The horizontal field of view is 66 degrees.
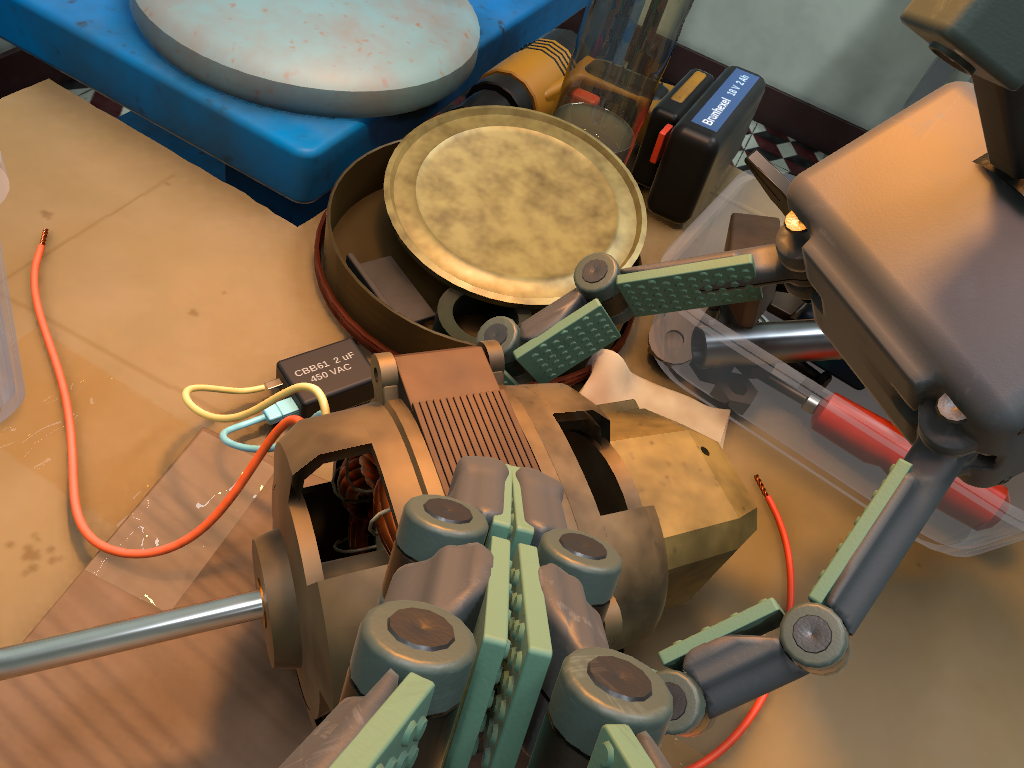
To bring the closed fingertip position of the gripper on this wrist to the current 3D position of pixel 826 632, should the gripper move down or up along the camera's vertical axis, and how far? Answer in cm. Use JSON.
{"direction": "down", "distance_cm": 2.7}

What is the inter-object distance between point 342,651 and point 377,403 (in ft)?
0.24

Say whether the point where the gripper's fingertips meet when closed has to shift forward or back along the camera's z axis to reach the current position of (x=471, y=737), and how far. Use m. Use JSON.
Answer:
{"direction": "back", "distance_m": 0.053}

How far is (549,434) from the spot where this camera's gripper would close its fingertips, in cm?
6.3

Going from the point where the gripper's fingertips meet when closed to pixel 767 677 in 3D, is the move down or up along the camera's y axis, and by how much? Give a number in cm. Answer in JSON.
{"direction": "down", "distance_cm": 4.1}

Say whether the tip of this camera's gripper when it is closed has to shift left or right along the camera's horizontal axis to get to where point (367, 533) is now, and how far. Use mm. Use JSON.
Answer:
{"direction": "left", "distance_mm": 45}

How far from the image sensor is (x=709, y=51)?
2096 mm

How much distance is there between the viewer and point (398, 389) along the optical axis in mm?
228

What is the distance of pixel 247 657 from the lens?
261 mm

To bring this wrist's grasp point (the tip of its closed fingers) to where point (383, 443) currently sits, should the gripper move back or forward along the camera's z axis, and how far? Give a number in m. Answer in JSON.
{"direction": "forward", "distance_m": 0.044}

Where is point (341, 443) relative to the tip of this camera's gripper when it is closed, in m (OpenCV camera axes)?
(-0.042, -0.018, 0.043)

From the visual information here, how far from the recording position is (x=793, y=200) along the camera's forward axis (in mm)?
231

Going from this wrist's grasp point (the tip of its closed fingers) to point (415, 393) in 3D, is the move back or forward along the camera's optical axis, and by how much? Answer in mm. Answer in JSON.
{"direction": "forward", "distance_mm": 55}

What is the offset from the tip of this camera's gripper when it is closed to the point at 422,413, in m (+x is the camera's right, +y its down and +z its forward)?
(-0.021, -0.026, 0.049)

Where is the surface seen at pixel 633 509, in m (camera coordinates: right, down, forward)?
(0.034, 0.035, 0.219)

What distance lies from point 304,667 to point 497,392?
0.299 feet

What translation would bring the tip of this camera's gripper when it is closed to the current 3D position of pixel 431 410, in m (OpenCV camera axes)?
(-0.019, -0.027, 0.050)

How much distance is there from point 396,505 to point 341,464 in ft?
0.23

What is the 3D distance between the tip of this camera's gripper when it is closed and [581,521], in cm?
4.8

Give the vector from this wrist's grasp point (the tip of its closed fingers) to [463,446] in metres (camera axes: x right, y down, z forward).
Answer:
(-0.010, -0.017, 0.045)
